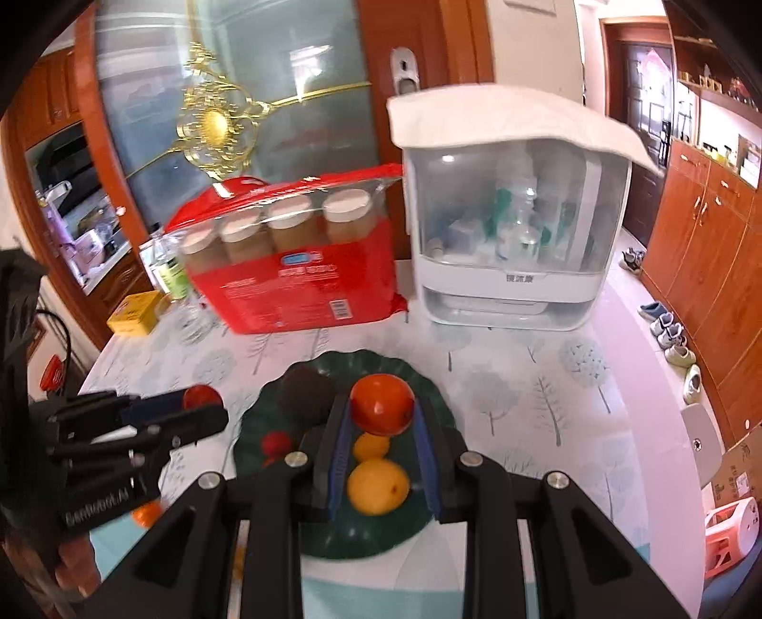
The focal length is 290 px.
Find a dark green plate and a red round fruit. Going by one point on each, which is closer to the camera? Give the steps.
Dark green plate: pixel (353, 536), depth ≈ 21.7 cm
Red round fruit: pixel (382, 400), depth ≈ 11.8 cm
Depths: 11.8 < 21.7
Answer: red round fruit
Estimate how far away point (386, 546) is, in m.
0.198
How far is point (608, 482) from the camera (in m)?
0.209
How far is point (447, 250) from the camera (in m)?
0.319
